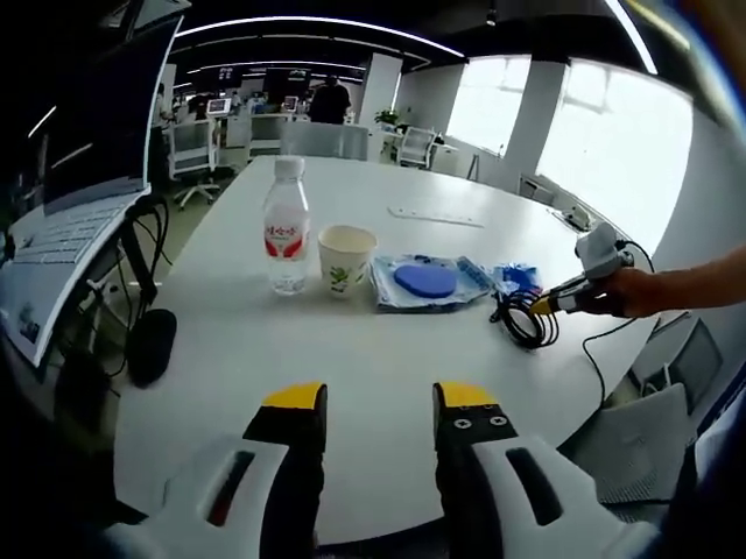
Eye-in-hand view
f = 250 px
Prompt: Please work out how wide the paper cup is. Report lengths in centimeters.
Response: 5.8 centimeters

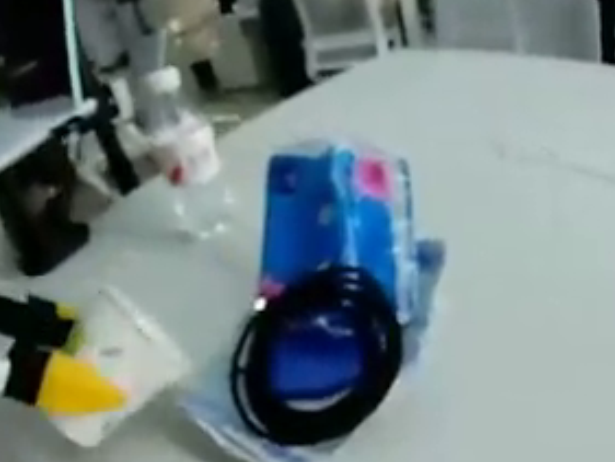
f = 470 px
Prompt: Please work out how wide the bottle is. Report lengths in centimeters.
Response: 5.9 centimeters

